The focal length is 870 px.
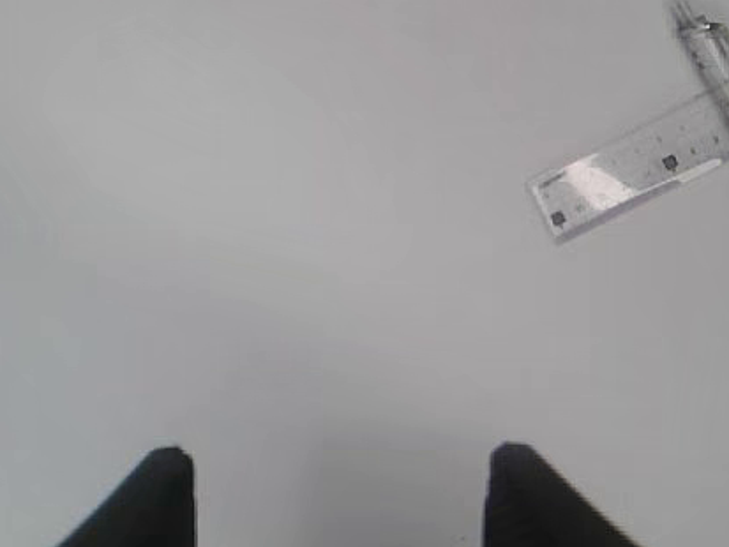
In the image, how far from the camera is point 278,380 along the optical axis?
1.159 ft

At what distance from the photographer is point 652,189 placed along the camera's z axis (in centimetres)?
36.4

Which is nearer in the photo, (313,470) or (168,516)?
(168,516)

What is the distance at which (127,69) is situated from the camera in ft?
1.115

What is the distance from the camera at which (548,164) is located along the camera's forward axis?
362 mm

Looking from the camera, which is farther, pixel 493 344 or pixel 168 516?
pixel 493 344

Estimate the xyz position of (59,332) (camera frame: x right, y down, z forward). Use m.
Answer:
(-0.122, 0.024, 0.342)

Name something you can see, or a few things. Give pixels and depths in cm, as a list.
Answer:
- ruler (696,149): 36.3 cm

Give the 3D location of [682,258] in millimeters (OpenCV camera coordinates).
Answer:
(132, -6, 370)

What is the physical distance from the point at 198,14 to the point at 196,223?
8.2 cm

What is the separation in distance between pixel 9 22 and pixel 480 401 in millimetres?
241

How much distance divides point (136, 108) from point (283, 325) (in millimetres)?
104

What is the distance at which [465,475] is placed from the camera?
0.364m

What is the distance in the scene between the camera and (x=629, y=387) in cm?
37.0

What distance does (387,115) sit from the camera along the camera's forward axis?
1.158 feet

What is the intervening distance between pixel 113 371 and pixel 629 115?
235 millimetres

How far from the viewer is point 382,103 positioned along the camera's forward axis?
35.2 centimetres
